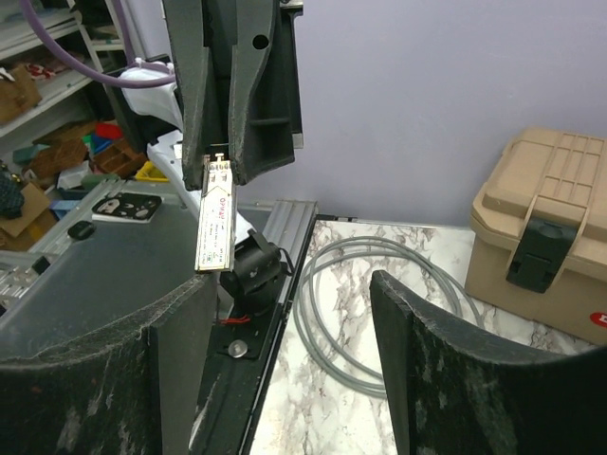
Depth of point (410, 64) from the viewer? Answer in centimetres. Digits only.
60.1
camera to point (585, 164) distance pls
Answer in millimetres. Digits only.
492
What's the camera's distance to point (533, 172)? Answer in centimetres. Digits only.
49.0
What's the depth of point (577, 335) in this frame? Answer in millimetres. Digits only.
526
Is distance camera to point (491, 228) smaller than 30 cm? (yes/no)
No.
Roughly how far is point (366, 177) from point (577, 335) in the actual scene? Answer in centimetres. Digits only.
43.7
